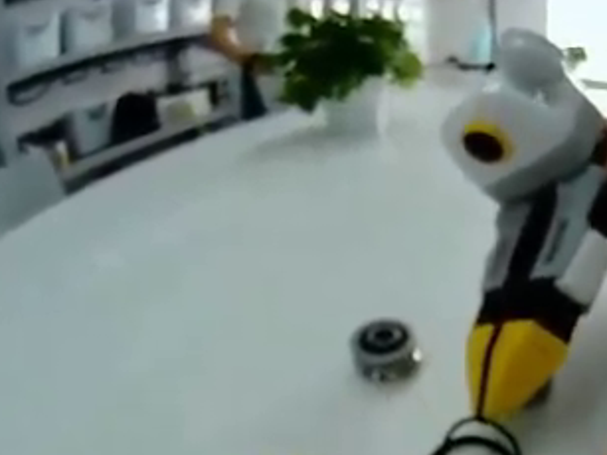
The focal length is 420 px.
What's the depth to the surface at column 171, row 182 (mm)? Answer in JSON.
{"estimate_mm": 835}
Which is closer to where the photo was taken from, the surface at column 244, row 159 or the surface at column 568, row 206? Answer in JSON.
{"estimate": "surface at column 568, row 206"}
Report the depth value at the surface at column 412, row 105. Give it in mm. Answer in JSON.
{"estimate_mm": 1245}
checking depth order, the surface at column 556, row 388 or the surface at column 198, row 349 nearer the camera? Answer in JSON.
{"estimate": "surface at column 556, row 388"}
